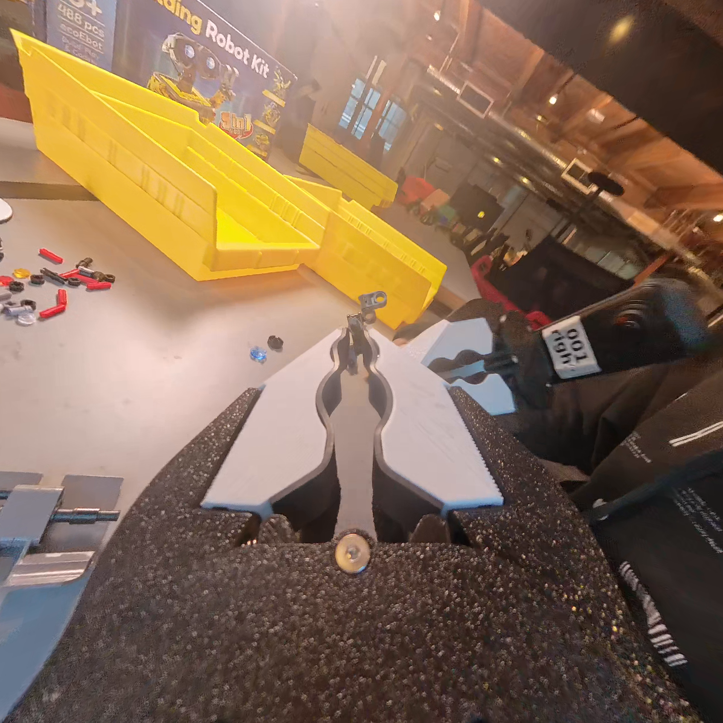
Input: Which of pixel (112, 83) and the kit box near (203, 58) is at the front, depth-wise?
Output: pixel (112, 83)
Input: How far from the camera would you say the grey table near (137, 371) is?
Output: 214 mm
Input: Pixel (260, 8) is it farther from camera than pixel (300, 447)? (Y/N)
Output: Y
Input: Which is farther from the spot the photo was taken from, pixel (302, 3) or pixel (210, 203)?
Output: pixel (302, 3)
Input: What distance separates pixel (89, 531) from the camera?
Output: 142 mm
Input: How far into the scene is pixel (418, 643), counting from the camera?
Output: 42 mm
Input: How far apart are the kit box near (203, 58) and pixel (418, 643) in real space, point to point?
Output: 672 mm
